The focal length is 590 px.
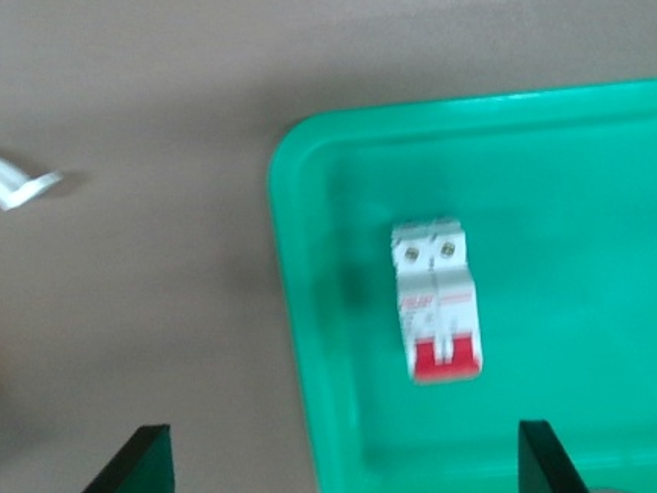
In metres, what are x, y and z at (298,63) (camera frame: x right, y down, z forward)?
(-0.015, -0.093, 0.296)

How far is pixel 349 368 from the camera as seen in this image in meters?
0.35

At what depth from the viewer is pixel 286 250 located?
31.1 centimetres

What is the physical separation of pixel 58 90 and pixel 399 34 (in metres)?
0.18

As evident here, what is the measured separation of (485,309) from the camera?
33.0 centimetres

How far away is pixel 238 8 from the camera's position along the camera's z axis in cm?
29.0

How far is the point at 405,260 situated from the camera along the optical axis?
287mm

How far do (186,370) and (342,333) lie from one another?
100 millimetres

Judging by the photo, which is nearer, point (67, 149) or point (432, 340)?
point (432, 340)

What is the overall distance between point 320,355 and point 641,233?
188 mm

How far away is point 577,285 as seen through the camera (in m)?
0.32

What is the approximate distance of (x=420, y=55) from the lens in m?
0.29

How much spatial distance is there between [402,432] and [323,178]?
0.17 m

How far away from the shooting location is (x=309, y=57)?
0.29m

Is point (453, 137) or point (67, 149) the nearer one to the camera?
point (453, 137)

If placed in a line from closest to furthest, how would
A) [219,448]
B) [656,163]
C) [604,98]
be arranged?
[604,98], [656,163], [219,448]

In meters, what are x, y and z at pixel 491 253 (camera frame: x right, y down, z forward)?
(0.090, 0.004, 0.318)

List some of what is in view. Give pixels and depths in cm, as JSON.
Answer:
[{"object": "green tray", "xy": [349, 492], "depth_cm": 36.4}]
